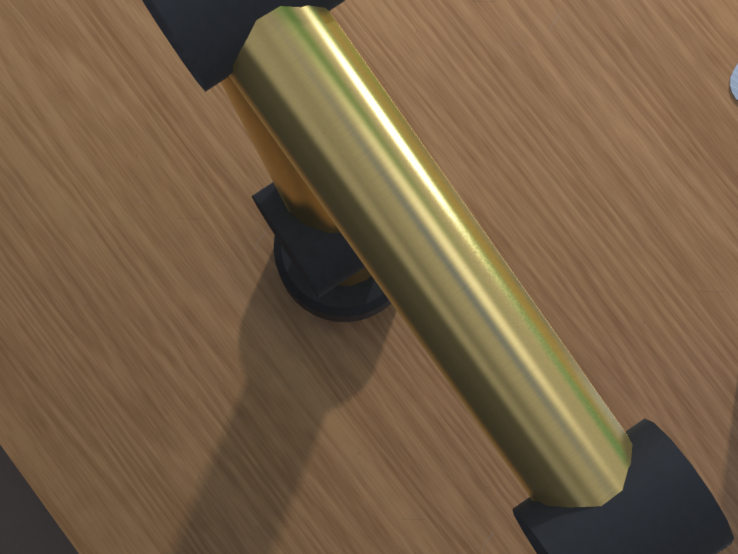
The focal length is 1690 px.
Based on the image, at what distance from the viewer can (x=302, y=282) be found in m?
0.843

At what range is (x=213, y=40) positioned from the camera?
55.7 cm

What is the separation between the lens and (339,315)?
844 millimetres

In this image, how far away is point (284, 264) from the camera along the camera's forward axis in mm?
844

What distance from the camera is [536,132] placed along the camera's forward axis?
88.9cm

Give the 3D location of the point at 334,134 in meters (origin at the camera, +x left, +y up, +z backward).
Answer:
(0.011, 0.048, -0.566)

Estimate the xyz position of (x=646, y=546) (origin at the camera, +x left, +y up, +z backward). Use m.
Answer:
(-0.095, -0.093, -0.580)

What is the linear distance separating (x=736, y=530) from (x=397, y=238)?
369 mm

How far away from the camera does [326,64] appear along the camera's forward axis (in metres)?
0.565

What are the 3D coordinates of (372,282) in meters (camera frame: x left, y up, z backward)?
(-0.002, -0.002, -0.843)

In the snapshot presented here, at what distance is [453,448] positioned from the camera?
0.867 metres

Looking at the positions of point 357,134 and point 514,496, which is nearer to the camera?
point 357,134

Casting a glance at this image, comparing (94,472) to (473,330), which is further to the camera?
(94,472)

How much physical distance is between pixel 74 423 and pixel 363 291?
0.544ft

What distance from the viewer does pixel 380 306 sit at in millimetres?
849

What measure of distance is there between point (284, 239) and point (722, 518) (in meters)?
0.227

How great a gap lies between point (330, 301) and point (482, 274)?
27.2cm

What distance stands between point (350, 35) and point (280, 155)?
0.841 feet

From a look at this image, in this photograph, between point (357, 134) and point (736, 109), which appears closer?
point (357, 134)

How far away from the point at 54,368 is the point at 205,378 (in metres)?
0.078

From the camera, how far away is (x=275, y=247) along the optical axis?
848 millimetres
